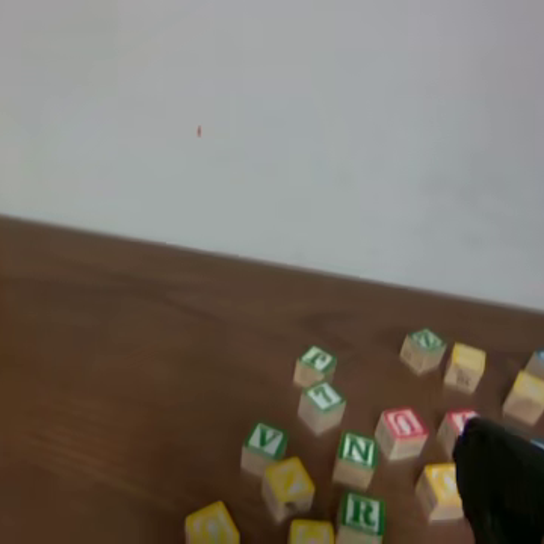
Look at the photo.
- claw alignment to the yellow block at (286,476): Right: 5.3 centimetres, then down: 23.6 centimetres
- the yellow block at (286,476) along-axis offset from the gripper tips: 20.0 centimetres
